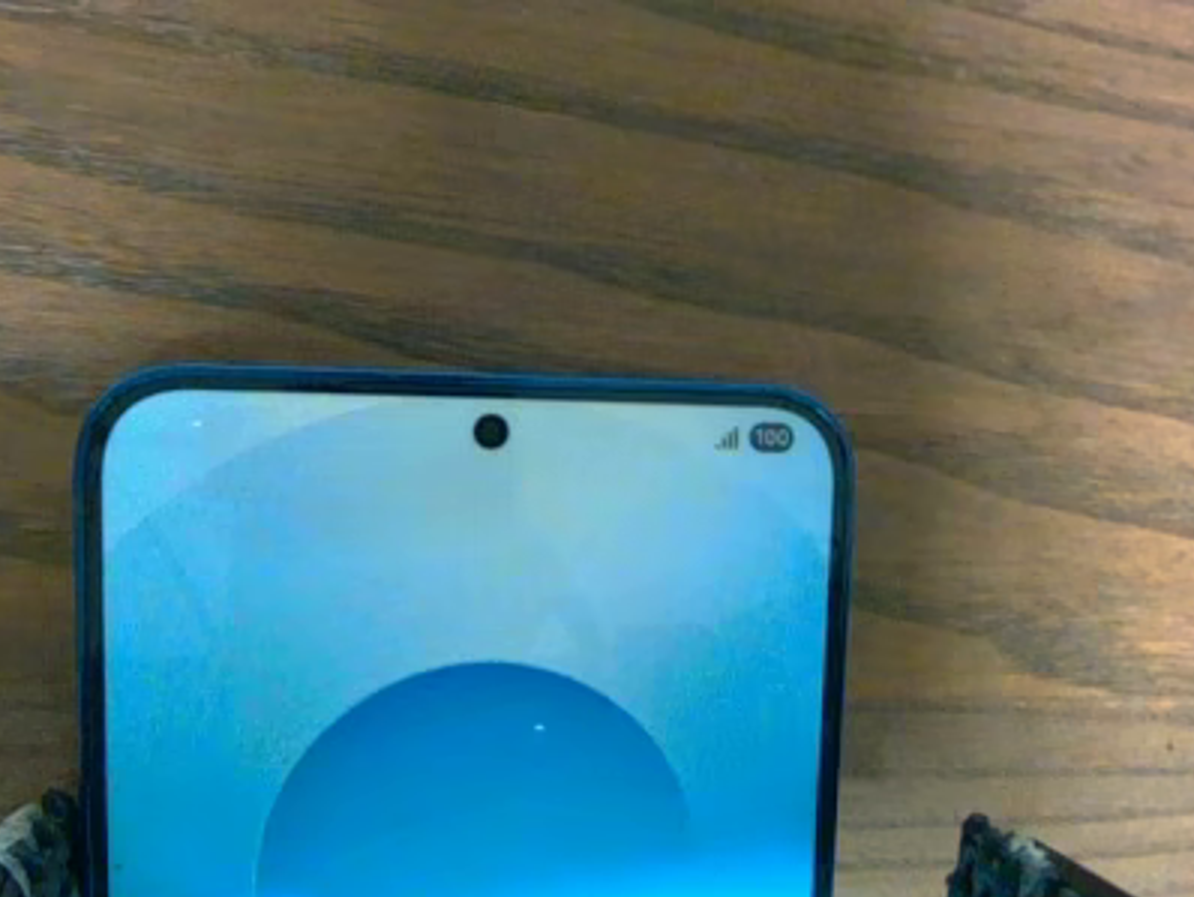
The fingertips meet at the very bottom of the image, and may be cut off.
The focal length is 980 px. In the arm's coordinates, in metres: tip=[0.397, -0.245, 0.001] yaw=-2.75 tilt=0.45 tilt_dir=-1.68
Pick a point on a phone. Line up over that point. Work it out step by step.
Phone: pixel (466, 589)
Spot straight below the gripper: (519, 885)
Gap right in the image ≈ -0.005 m
Gap up in the image ≈ 0.029 m
Image right, in the arm's axes = (cos(yaw), sin(yaw)) = (cos(-2.75), sin(-2.75)) = (-0.924, -0.382)
Image up, in the arm's axes = (-sin(yaw), cos(yaw)) = (0.382, -0.924)
Move = gap right × image right + gap up × image up = -0.005 × (-0.924, -0.382) + 0.029 × (0.382, -0.924) = (0.016, -0.025) m
Goal = tip + move = (0.397, -0.245) + (0.016, -0.025) = (0.413, -0.270) m
Length of the move = √(0.016² + (-0.025)²) = 0.030 m
Lined up already (within 0.02 m)? 0.030 ≥ 0.02, so no
